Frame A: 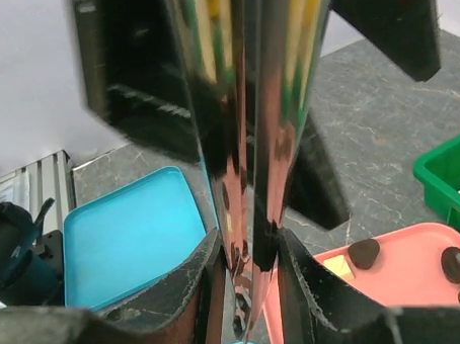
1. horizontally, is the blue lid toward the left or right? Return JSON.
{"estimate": "left"}
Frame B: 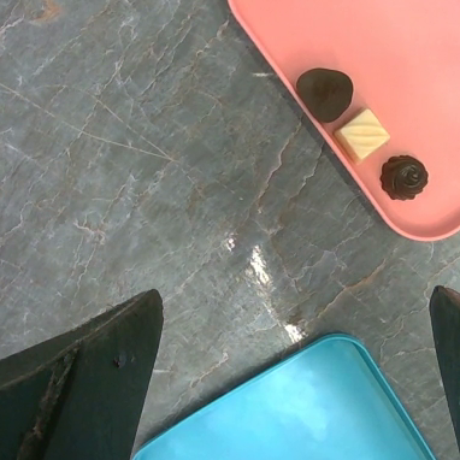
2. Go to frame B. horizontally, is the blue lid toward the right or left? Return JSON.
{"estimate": "right"}
